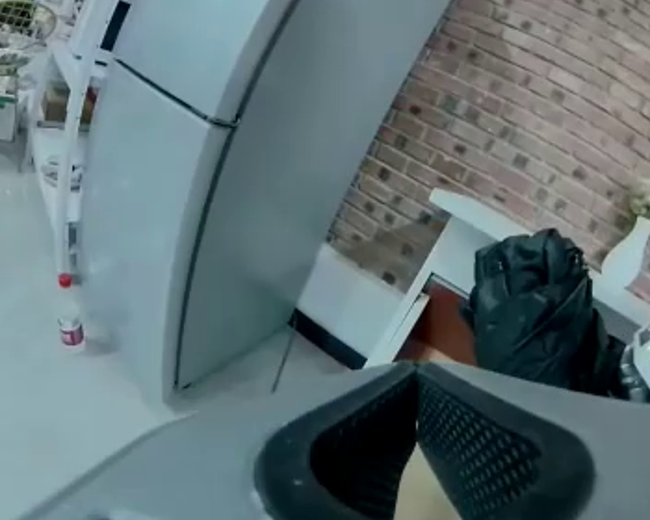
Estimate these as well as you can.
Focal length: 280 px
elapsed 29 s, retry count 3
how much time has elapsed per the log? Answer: 29 s have elapsed.
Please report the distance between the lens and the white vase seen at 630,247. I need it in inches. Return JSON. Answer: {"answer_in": 18.5}
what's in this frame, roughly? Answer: A tilted indoor view with a two-door fridge, a bottle on the floor, a brick-patterned wall and a dark bundle on white furniture, with the black gripper at the bottom.
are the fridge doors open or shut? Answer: shut
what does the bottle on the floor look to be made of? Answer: clear plastic
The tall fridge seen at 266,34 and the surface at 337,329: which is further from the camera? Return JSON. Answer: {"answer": "surface at 337,329"}
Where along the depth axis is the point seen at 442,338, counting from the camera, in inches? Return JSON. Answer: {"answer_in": 15.1}
